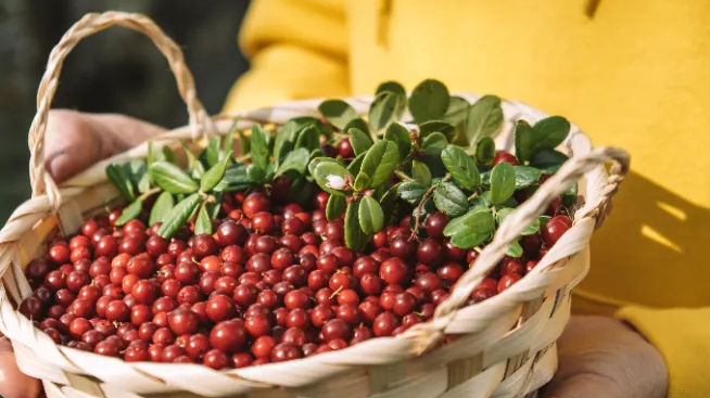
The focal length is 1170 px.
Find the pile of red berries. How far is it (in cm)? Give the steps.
Pixel: (250, 282)
Opposite edges: (20, 308), (554, 243)
Size in the image = sqrt((554 - 20)^2 + (308 - 243)^2) = 538 px
Actual size: about 20.1 cm
Depth = focal length * actual size / size in the image = 1170 * 20.1 / 538 = 43.7 cm
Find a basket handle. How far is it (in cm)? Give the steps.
Pixel: (520, 225)
Opposite edges: (411, 333), (620, 149)
Size in the image = sqrt((620 - 411)^2 + (333 - 149)^2) = 278 px
Actual size: about 9.0 cm
Depth = focal length * actual size / size in the image = 1170 * 9.0 / 278 = 37.9 cm
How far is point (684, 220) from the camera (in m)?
0.46
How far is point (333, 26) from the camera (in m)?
0.65
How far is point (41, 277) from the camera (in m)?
0.47
